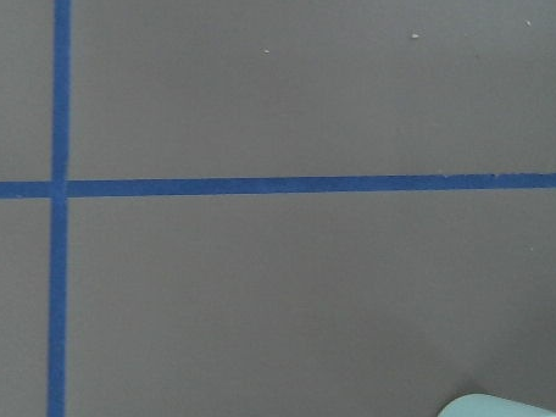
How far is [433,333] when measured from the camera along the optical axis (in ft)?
1.132

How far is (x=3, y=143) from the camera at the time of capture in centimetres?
32.4

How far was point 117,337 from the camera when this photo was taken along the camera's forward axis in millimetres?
323

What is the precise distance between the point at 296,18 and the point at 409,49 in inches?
2.86

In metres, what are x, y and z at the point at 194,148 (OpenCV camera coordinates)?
(-0.050, -0.036, 0.338)

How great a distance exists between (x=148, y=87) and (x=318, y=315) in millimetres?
170

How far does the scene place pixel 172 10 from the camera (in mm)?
343

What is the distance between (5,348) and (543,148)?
34.5 centimetres

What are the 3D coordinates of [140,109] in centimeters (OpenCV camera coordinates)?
(-8.2, -5.9, 33.6)

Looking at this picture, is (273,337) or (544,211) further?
(544,211)

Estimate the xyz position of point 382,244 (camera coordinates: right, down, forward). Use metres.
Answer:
(0.063, 0.022, 0.346)

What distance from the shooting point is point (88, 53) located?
1.099 feet

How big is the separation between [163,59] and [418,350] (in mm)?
233

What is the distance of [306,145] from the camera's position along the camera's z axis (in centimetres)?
34.6

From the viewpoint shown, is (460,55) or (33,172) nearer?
(33,172)

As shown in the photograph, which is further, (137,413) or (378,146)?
(378,146)

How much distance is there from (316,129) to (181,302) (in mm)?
132

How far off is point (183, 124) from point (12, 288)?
13.6 cm

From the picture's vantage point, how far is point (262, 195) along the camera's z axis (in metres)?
0.340

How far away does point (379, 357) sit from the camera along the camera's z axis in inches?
13.39

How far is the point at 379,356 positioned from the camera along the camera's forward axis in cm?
34.0
